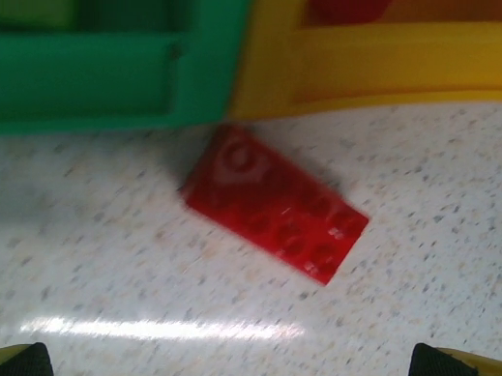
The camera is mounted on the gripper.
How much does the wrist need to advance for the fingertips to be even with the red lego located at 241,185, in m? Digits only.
0.050
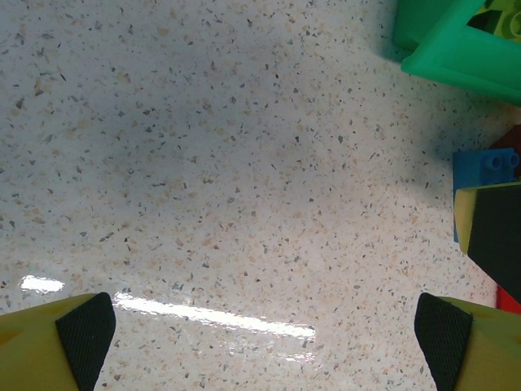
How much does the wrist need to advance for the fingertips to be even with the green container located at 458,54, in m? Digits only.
0.109
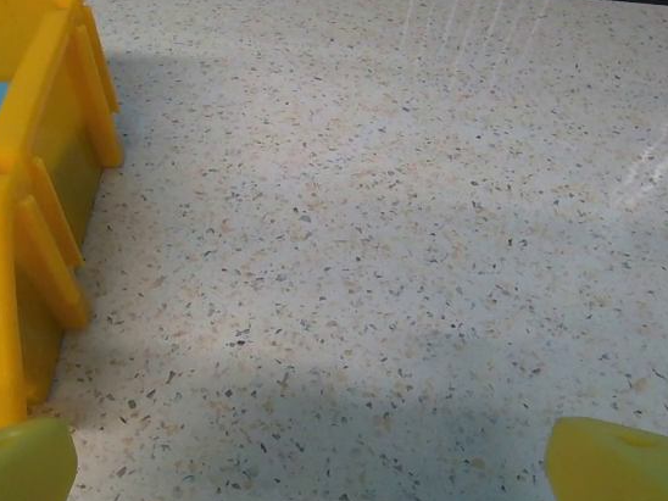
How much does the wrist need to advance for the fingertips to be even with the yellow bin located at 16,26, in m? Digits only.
0.150
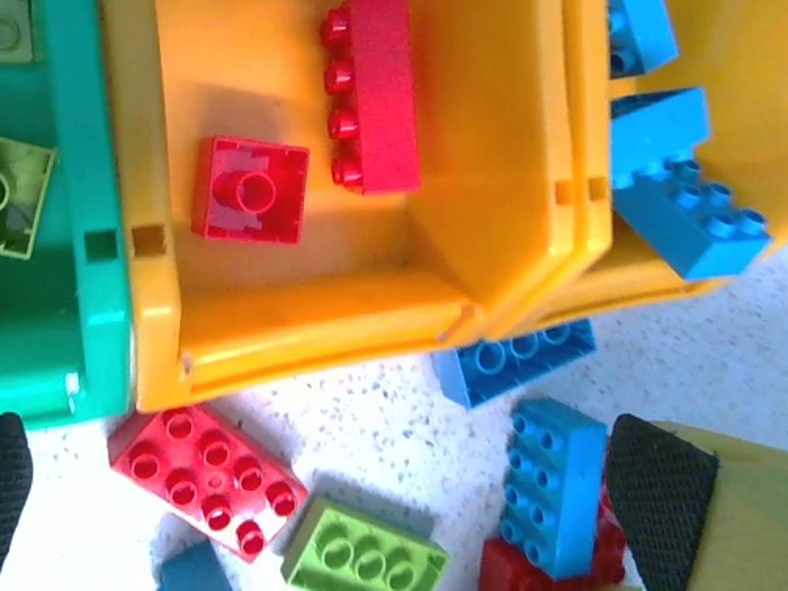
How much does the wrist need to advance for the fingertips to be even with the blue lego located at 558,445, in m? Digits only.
0.111
